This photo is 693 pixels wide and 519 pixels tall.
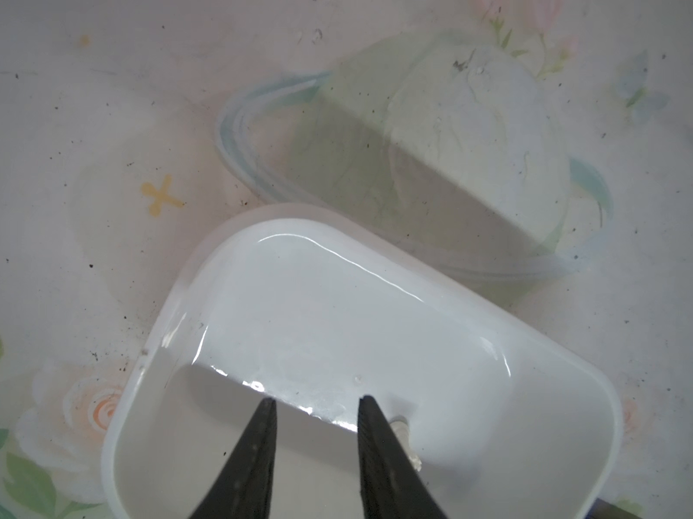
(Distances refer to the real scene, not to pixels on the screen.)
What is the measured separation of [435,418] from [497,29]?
24.7 centimetres

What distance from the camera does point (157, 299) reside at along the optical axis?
16.9cm

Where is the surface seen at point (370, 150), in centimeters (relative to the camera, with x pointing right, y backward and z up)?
(1.4, -18.2, 6.4)

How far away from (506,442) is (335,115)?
239 mm

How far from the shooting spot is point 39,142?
0.463ft

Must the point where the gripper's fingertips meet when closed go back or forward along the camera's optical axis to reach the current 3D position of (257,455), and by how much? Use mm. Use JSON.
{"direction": "back", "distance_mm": 26}

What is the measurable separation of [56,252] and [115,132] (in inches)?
2.87

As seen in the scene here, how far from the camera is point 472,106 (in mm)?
192

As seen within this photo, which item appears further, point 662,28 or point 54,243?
point 662,28

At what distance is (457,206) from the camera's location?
0.202 metres

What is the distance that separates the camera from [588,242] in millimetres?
231

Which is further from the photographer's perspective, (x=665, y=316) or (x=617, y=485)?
(x=617, y=485)

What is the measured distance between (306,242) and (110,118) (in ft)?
0.414

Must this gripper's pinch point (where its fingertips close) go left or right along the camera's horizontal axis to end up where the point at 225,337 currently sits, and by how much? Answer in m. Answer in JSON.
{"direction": "left", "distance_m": 0.067}

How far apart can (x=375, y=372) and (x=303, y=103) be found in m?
0.170

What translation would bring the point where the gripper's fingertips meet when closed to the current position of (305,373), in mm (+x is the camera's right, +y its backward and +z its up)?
(-18, -101, -23)

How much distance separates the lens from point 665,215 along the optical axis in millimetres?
241

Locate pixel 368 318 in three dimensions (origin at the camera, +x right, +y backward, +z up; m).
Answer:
(0.013, -0.198, -0.036)

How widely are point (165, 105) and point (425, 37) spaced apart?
158 millimetres

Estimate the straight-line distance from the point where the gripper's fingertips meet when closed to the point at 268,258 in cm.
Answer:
10.1

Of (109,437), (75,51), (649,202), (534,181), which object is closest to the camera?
(109,437)

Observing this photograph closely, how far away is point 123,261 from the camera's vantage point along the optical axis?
0.527 ft

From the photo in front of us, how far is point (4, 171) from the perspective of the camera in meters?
0.140

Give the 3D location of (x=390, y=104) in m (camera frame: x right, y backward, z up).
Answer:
(0.026, -0.180, 0.090)

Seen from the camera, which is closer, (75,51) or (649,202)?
(75,51)

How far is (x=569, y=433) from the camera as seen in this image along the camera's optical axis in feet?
0.631

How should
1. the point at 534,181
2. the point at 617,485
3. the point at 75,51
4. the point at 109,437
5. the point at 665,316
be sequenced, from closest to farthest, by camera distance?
the point at 109,437, the point at 75,51, the point at 534,181, the point at 665,316, the point at 617,485
